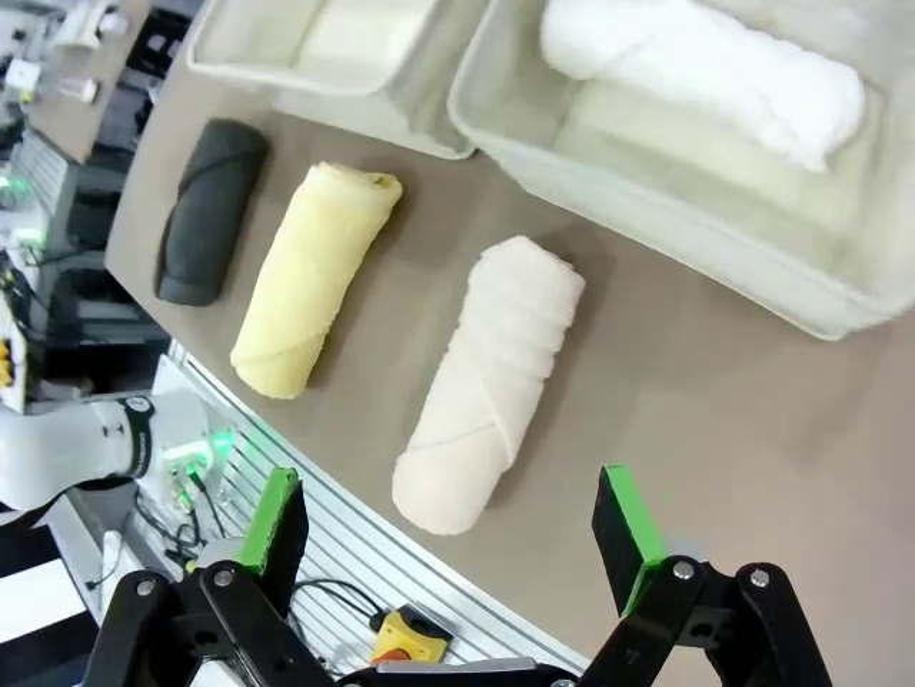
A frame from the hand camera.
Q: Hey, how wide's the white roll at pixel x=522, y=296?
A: 71 mm.
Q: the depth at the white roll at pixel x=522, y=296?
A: 328 mm.
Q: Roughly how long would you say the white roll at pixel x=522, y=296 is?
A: 212 mm.
